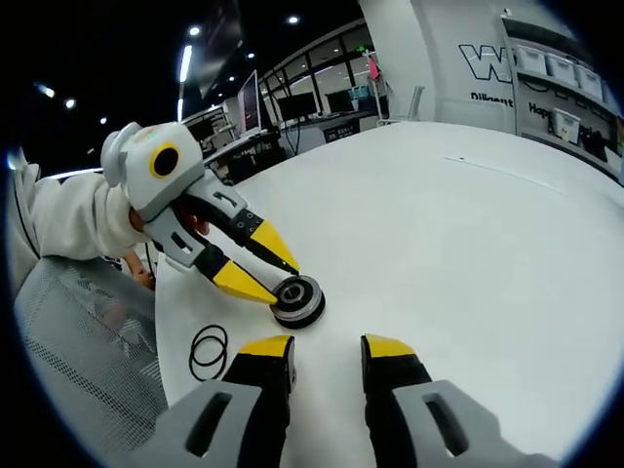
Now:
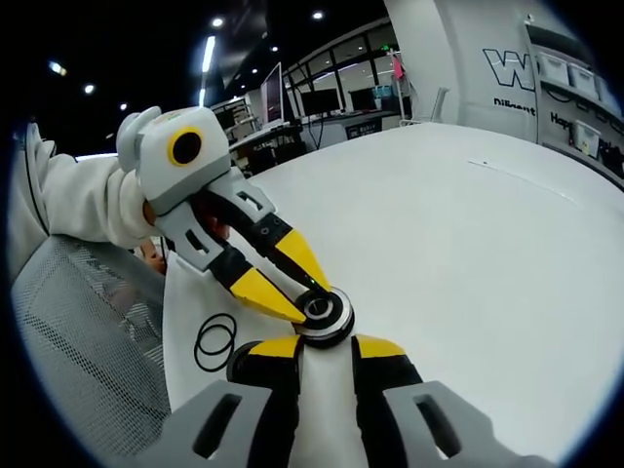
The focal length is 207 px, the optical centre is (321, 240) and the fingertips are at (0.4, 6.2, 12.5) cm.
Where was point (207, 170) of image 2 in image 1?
[185, 176]
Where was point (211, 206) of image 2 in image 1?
[191, 208]
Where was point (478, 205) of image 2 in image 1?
[456, 201]
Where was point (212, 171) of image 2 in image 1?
[189, 177]
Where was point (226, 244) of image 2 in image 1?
[207, 242]
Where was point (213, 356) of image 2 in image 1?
[207, 367]
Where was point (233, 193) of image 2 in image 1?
[209, 194]
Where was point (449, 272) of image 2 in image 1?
[430, 268]
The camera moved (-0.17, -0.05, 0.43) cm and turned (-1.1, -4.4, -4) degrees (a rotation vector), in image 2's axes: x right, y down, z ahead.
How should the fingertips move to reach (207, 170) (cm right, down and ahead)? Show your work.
In image 1: (185, 176)
Lens distortion: too large to triangulate
Depth ≈ 13.3 cm
Right of the camera ≈ -8.6 cm
Down from the camera ≈ -5.3 cm
Offset = (right, down, depth) - fingertips = (-8.6, -5.3, 13.3) - (0.4, 6.2, 12.5) = (-9.0, -11.5, 0.8) cm
Would the fingertips close on that exact spot? no
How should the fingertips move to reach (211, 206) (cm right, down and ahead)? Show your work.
In image 1: (191, 208)
Lens distortion: too large to triangulate
Depth ≈ 15.6 cm
Right of the camera ≈ -9.3 cm
Down from the camera ≈ -2.9 cm
Offset = (right, down, depth) - fingertips = (-9.3, -2.9, 15.6) - (0.4, 6.2, 12.5) = (-9.7, -9.1, 3.1) cm
Would the fingertips close on that exact spot? no
